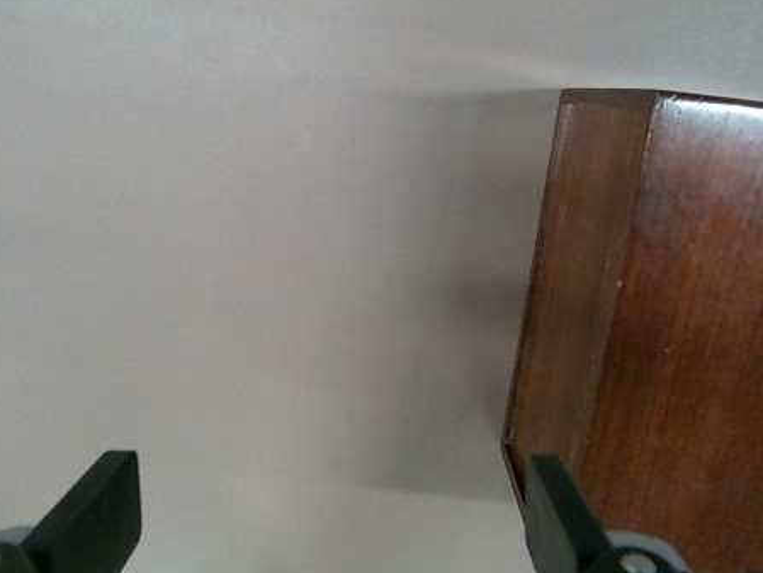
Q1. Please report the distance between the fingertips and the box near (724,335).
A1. 32.1 centimeters

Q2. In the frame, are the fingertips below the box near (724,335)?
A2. yes

